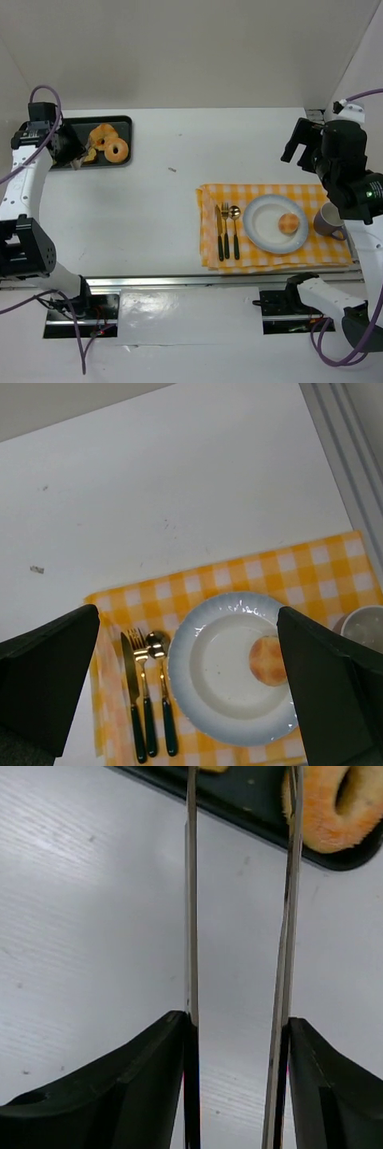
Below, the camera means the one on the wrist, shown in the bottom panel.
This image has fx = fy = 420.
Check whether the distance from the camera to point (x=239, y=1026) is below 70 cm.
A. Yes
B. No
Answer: A
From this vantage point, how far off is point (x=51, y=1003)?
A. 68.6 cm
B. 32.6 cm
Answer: B
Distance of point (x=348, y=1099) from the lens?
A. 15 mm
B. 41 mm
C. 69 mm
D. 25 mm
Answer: C
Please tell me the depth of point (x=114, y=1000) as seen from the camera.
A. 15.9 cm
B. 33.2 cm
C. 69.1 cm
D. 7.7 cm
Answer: B
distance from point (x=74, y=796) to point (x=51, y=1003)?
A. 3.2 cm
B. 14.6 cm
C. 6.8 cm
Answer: B
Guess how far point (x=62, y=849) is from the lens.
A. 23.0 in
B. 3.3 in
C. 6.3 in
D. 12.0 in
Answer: D
